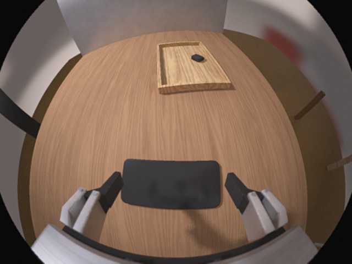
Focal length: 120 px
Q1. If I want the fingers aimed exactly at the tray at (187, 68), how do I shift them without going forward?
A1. 1.4 inches right / 6.6 inches up

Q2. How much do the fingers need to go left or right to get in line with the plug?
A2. 2.6 inches right

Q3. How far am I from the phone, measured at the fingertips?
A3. 2.7 inches

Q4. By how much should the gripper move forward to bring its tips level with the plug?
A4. 9.5 inches

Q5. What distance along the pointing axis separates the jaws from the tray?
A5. 8.9 inches

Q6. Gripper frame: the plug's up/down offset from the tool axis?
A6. 8.2 inches up

